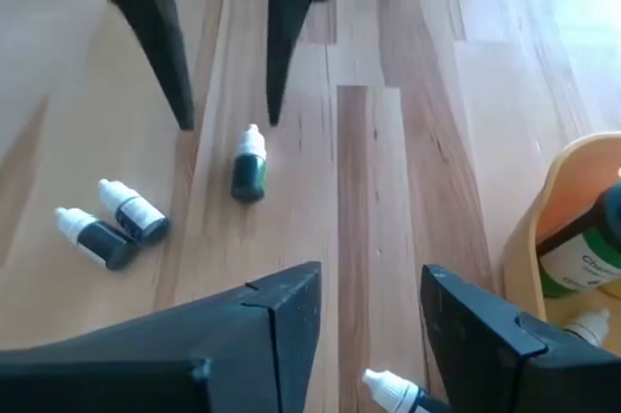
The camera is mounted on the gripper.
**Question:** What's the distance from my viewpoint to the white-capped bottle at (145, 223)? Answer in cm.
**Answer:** 20.3 centimeters.

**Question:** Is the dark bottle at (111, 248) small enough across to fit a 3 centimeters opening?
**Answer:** Yes.

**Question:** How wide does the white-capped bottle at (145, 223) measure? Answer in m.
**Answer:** 0.018 meters.

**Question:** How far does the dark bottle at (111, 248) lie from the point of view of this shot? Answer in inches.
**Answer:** 7.8 inches.

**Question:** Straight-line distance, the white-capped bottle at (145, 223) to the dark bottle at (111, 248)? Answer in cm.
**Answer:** 2.0 centimeters.

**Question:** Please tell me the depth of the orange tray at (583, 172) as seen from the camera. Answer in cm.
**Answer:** 18.0 centimeters.

